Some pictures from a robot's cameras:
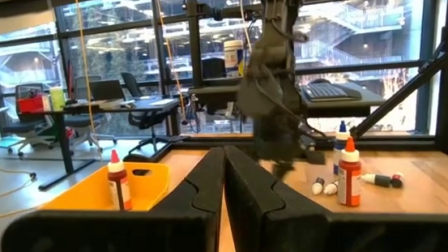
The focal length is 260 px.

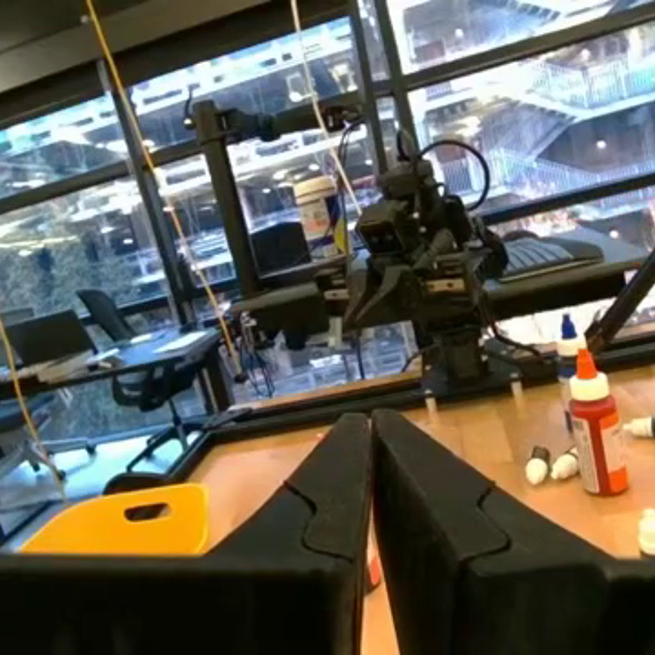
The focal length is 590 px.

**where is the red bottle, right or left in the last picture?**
right

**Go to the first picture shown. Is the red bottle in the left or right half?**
right

